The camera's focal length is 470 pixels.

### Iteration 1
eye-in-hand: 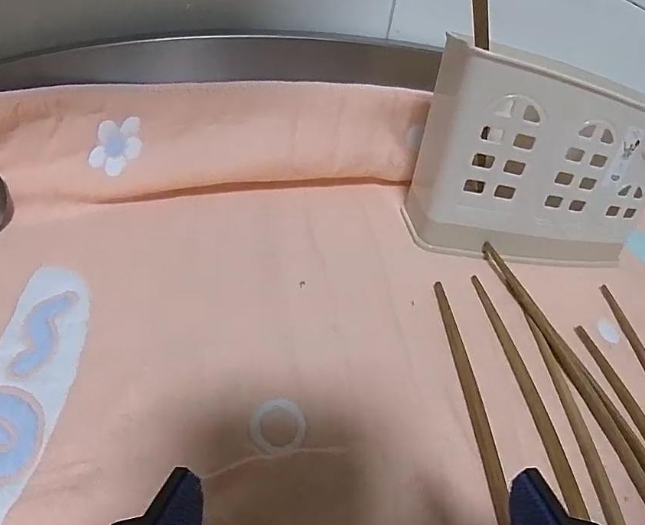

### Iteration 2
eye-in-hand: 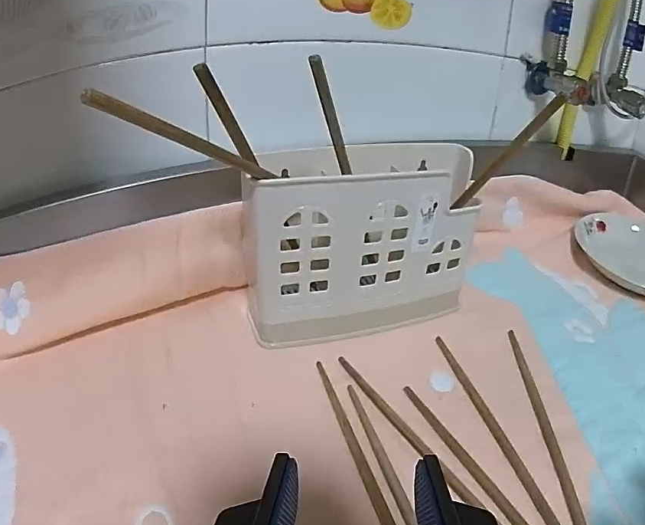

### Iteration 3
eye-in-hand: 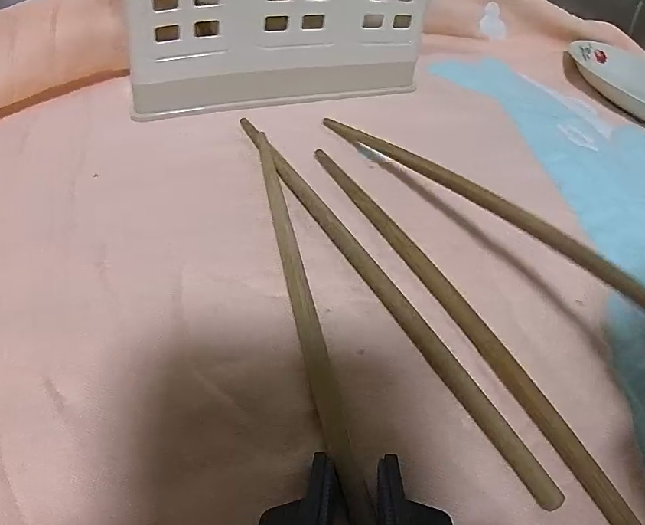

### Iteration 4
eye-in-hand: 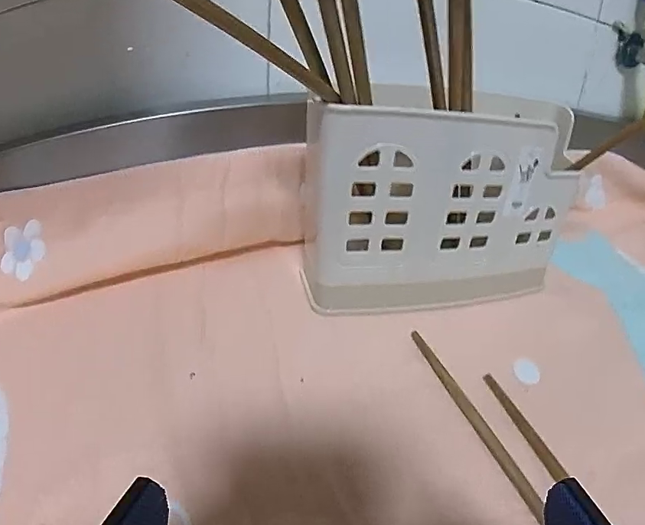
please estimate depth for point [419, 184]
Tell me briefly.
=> Close to 27.1 cm.
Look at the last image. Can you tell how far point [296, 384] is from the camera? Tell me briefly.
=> Estimated at 26.3 cm.
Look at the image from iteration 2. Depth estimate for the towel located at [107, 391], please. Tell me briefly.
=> Roughly 32.4 cm from the viewpoint.
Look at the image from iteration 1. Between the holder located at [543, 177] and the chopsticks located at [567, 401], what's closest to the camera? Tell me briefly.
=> The chopsticks, it seems.
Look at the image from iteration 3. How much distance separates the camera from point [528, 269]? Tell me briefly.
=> Depth: 18.8 cm.
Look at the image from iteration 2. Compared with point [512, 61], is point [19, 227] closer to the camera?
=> Yes.
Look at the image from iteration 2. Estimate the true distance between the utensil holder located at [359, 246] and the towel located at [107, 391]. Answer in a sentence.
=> It's about 22.1 cm.
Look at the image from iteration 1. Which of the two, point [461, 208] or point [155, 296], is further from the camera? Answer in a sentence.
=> I'd go with point [461, 208].
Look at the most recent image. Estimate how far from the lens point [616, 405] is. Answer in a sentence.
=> I'd say 25.4 cm.
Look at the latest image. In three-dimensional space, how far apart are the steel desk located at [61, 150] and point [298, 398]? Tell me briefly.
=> About 24.8 cm, straight-line.
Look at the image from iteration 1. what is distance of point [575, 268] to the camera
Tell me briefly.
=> 33.1 cm.
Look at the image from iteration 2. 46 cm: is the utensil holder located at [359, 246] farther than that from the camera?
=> No.
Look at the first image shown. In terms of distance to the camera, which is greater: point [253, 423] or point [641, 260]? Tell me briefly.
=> Point [641, 260].
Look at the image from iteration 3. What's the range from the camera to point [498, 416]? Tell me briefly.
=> Close to 13.4 cm.
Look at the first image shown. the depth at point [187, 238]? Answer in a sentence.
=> It's 30.0 cm away.
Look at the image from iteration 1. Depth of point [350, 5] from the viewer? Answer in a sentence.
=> Point [350, 5] sits about 33.8 cm away.
